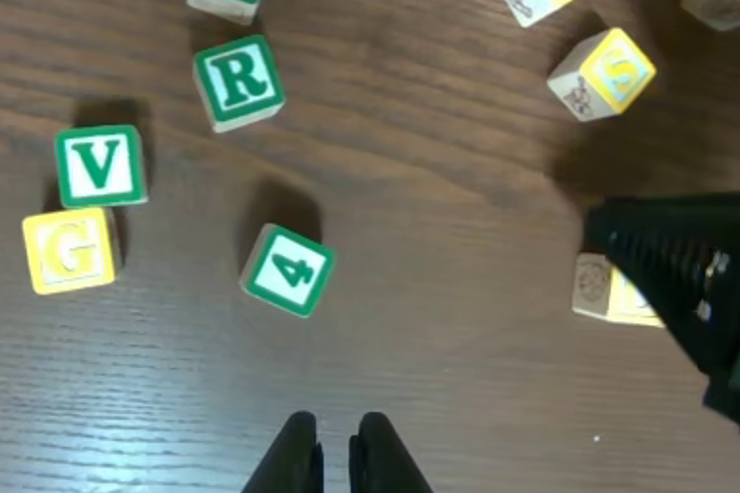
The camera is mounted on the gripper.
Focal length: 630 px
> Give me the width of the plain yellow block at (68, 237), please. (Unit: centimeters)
3.1 cm
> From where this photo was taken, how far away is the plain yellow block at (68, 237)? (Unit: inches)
9.4 in
